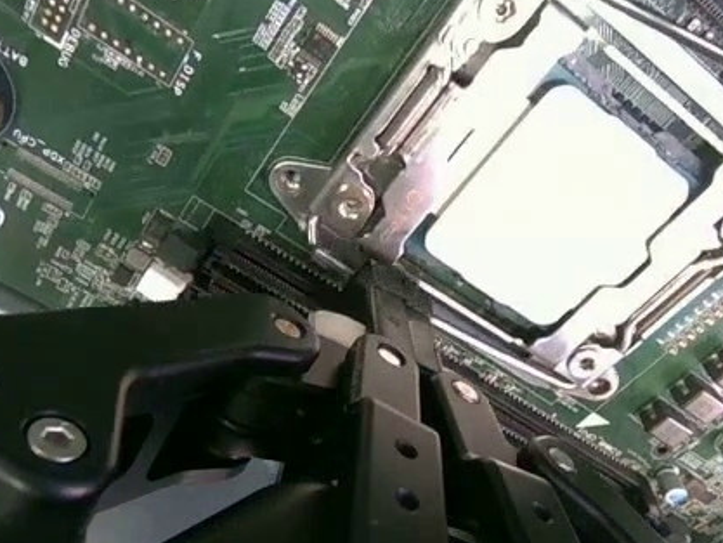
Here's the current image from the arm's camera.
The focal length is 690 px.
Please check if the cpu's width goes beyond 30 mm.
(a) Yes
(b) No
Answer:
(a) Yes
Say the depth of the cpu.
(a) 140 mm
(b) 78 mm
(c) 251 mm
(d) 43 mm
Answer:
(a) 140 mm
